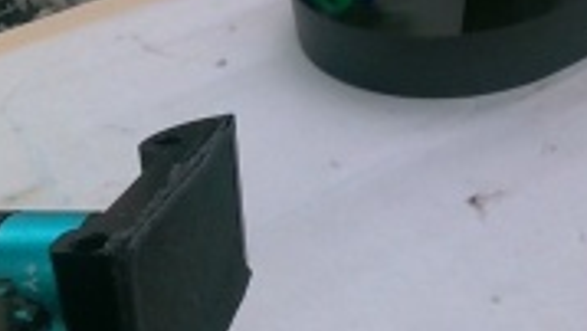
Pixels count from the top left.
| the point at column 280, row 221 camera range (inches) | 10.0 |
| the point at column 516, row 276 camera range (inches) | 8.4 |
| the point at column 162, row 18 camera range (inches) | 15.6 |
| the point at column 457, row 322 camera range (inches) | 8.1 |
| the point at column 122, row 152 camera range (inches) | 12.0 |
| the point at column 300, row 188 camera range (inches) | 10.5 |
